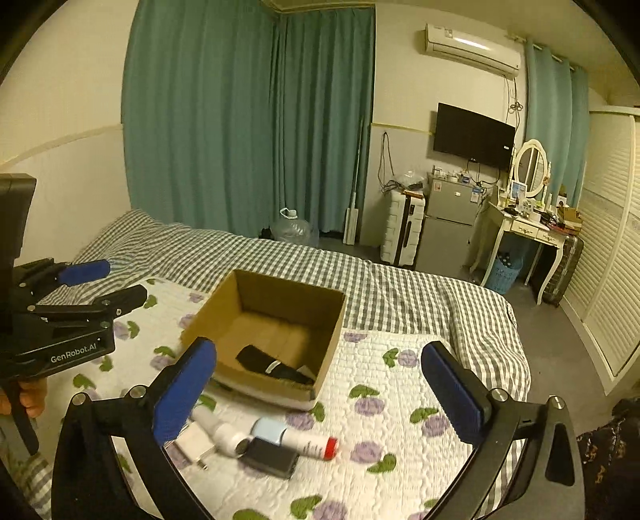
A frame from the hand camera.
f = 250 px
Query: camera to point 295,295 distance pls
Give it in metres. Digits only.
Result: 0.453
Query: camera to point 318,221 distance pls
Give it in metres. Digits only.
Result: 2.487
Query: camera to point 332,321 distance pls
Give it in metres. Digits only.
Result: 0.464
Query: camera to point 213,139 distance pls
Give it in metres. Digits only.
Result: 1.399
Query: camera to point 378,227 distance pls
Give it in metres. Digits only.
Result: 2.299
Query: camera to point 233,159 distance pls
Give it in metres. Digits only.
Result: 1.678
